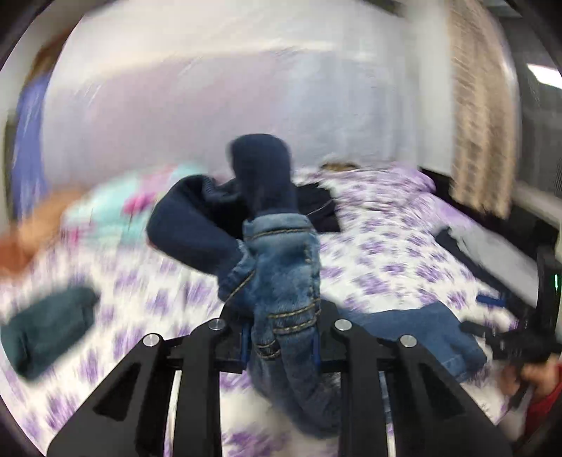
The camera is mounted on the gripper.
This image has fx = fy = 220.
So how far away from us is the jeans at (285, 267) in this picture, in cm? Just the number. 7.8
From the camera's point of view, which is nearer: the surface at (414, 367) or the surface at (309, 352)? surface at (414, 367)
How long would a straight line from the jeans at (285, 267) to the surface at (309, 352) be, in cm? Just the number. 3.5
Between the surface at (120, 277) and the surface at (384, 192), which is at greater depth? surface at (384, 192)
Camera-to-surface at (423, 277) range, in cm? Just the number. 35.5
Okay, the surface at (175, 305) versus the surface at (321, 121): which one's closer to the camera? surface at (175, 305)
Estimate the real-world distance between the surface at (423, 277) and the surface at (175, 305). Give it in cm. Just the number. 45.4
